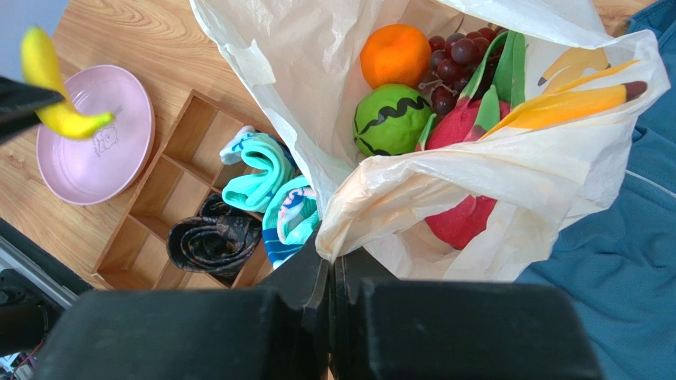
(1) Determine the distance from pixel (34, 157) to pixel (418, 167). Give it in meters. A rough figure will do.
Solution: ~0.65 meters
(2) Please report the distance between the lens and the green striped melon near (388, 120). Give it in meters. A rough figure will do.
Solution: 0.31 meters or so.
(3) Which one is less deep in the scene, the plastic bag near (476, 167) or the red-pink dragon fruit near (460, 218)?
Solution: The closer one is the plastic bag.
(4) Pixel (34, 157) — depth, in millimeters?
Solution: Approximately 527 millimeters.
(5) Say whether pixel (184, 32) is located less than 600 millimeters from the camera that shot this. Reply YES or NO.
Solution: YES
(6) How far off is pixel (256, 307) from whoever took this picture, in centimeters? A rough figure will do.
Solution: 3 centimeters or so.
